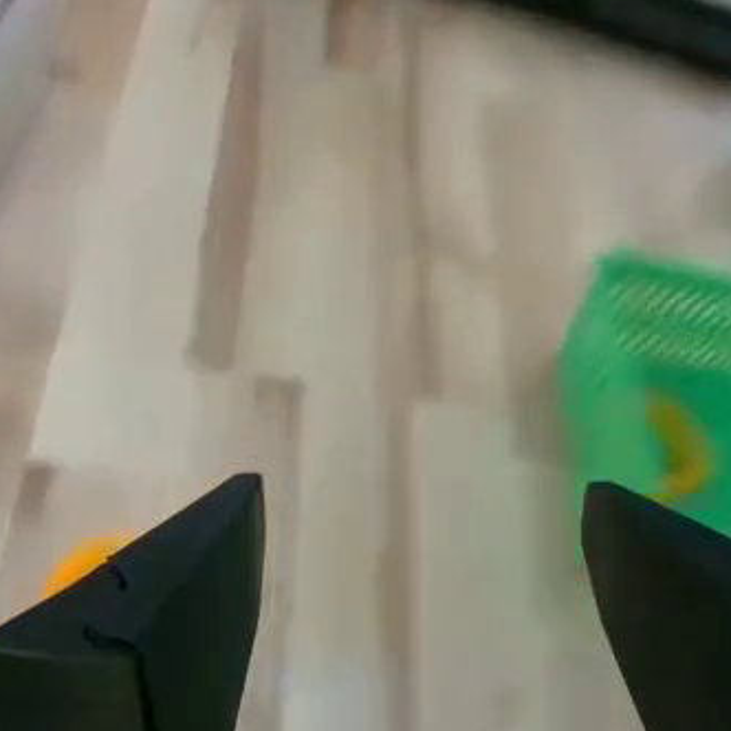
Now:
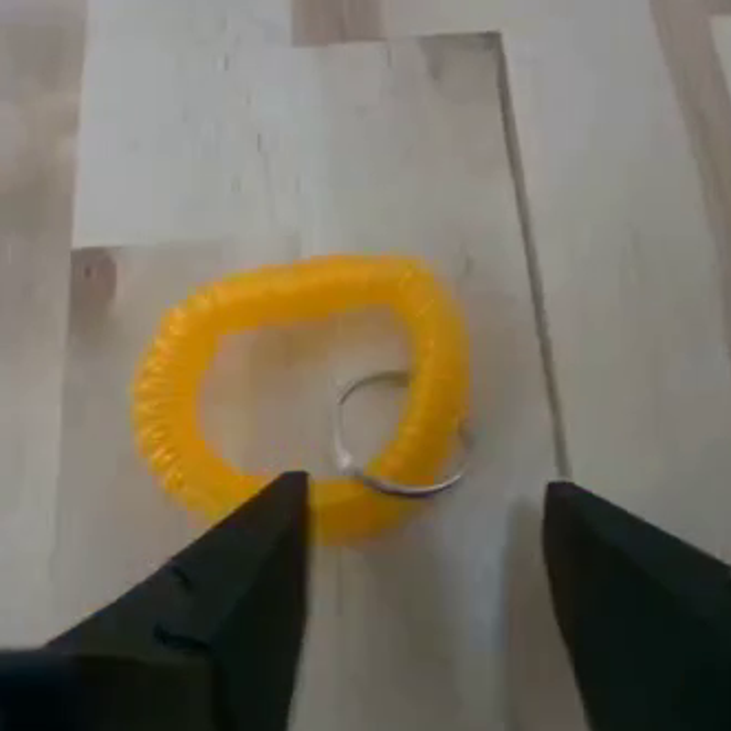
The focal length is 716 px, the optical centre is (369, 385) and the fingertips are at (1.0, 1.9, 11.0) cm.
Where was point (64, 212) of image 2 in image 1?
[27, 434]
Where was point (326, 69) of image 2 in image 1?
[199, 386]
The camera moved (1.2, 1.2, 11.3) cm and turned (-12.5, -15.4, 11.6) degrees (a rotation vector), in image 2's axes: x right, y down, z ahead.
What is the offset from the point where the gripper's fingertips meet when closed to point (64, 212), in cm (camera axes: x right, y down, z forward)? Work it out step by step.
Match in image 1: (27, 434)
Lens distortion: small
Without the rotation = (27, 434) rotated by (12.5, 15.4, -11.6) degrees = (240, 324)
Parallax in x = 240 - 64 = 176 px
Pixels from centre = 240 - 369 = -129 px
Depth = (focal length × move right - pixels from centre × move ahead) / parallax = (716 × 1.2 - (-129) × 11.3) / 176 = (859.2 - (-1457.7)) / 176 = 2316.9 / 176 = 13.2 cm
Right of the camera = (x - centre x) × depth / focal length = (64 - 369) × 13.2 / 716 = -5.6 cm
Down from the camera = (y - centre y) × depth / focal length = (212 - 385) × 13.2 / 716 = -3.2 cm
From the fingertips = (right, down, depth) - fingertips = (-5.6, -3.2, 13.2) - (1.0, 1.9, 11.0) = (-6.6, -5.1, 2.2) cm
Between the fingers? no
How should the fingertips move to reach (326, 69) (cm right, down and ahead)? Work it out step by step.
Match in image 1: (199, 386)
Lens distortion: small
Without the rotation = (199, 386) rotated by (12.5, 15.4, -11.6) degrees = (380, 244)
Parallax in y = 244 - 69 = 175 px
Pixels from centre = 244 - 385 = -141 px
Depth = (focal length × move down - pixels from centre × move ahead) / parallax = (716 × 1.2 - (-141) × 11.3) / 175 = (859.2 - (-1593.3)) / 175 = 2452.5 / 175 = 14.0 cm
Right of the camera = (x - centre x) × depth / focal length = (326 - 369) × 14.0 / 716 = -0.8 cm
Down from the camera = (y - centre y) × depth / focal length = (69 - 385) × 14.0 / 716 = -6.2 cm
From the fingertips = (right, down, depth) - fingertips = (-0.8, -6.2, 14.0) - (1.0, 1.9, 11.0) = (-1.8, -8.1, 3.0) cm
Between the fingers? no
